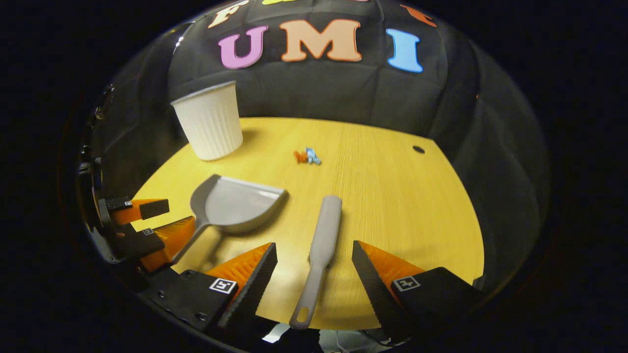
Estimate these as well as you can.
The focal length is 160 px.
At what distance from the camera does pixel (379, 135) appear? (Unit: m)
About 0.518m from the camera.
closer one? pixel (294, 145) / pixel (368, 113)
That's pixel (294, 145).
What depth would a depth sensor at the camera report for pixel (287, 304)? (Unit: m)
Approximately 0.167m.
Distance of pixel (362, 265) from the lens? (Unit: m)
About 0.119m.
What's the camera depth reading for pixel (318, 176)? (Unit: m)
Roughly 0.347m.
